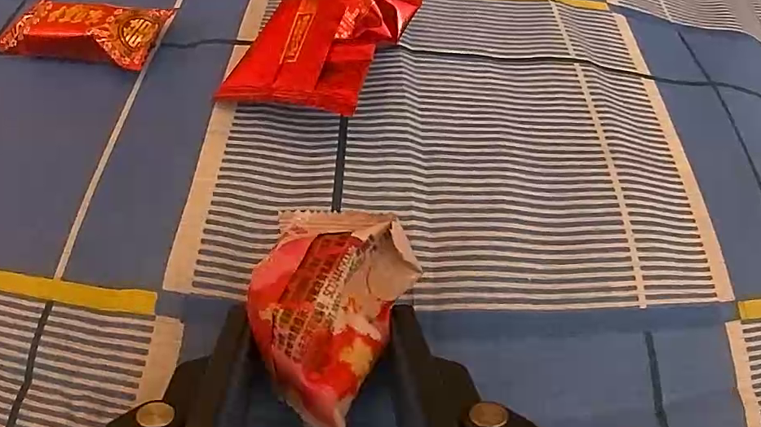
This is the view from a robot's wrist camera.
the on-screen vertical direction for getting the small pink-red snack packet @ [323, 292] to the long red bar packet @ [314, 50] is up
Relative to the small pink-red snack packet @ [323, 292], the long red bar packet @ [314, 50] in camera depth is farther.
